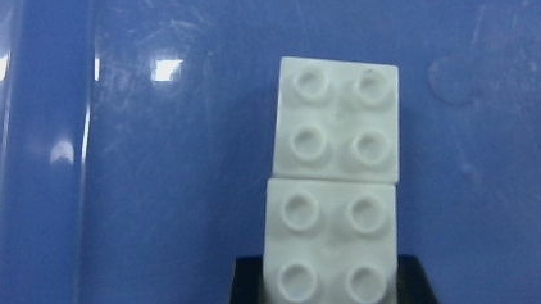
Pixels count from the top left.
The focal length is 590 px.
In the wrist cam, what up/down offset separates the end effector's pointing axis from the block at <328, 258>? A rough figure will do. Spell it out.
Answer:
up nineteen millimetres
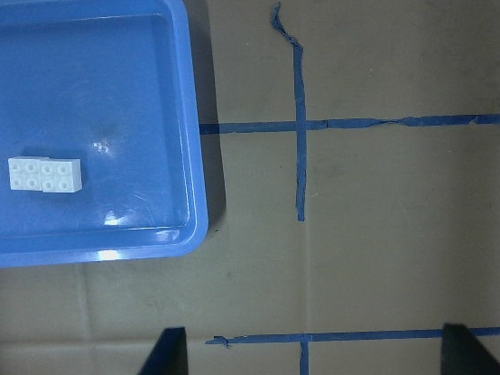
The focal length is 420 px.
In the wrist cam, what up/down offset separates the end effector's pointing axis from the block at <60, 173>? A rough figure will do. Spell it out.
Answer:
up forty-four millimetres
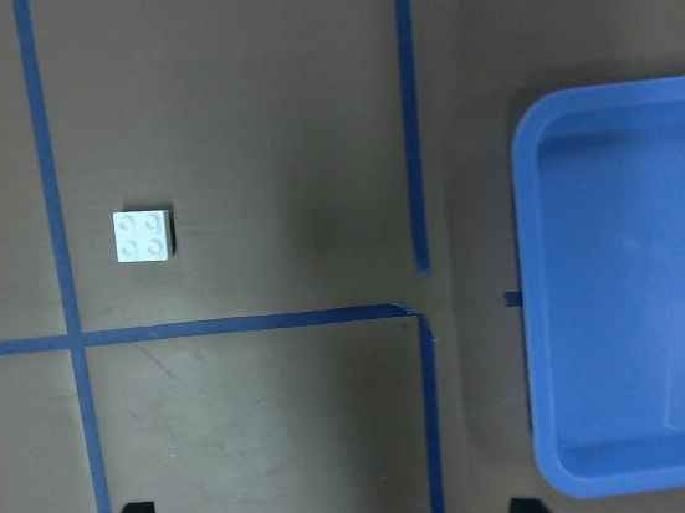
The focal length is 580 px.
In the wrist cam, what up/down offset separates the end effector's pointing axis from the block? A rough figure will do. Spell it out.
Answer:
up seventy-eight millimetres
